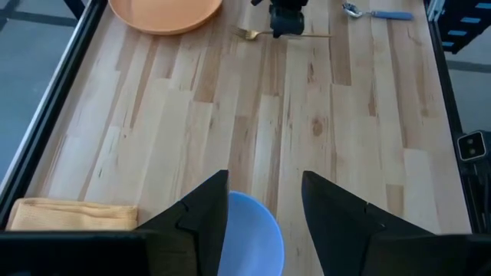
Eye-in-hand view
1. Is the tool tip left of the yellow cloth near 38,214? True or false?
False.
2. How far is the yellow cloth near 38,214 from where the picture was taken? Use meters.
0.367 metres.
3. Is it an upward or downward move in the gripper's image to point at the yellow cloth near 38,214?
Down.
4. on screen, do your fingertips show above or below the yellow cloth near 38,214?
Above.
